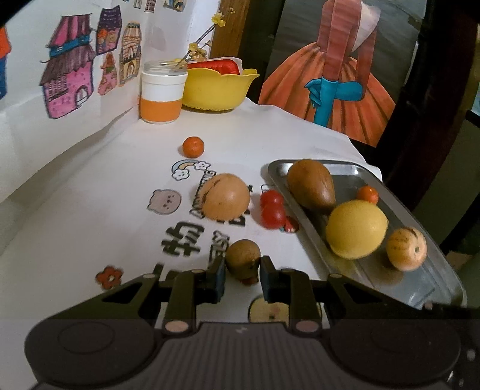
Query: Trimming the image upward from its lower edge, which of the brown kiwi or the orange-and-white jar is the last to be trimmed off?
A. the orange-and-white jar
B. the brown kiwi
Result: A.
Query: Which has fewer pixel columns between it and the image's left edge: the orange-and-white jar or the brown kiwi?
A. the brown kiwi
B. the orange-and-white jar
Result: B.
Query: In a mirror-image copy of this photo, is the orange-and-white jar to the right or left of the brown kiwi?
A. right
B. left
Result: A.
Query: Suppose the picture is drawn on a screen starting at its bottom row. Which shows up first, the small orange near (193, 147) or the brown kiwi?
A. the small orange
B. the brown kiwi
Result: B.
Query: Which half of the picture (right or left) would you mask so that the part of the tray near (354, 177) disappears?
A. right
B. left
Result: A.
